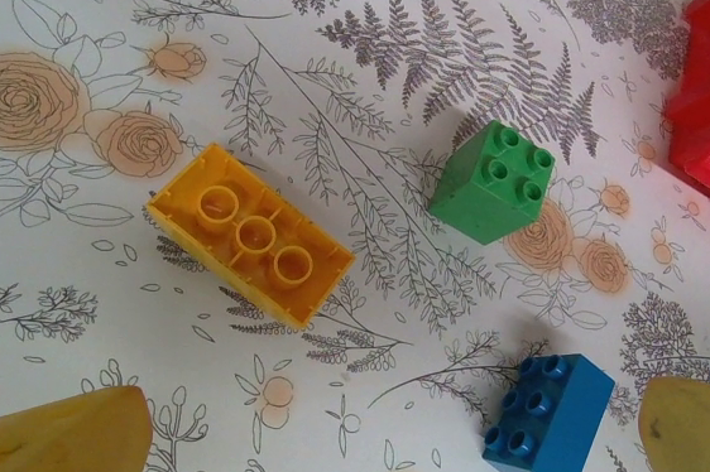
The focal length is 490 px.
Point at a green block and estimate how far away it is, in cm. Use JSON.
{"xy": [490, 182], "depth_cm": 18.3}
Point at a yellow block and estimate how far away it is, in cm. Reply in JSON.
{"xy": [250, 235], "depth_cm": 17.0}
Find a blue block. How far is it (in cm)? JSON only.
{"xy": [547, 422], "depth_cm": 17.5}
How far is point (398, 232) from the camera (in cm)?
21.0
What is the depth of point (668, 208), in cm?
27.4
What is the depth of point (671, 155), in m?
0.278
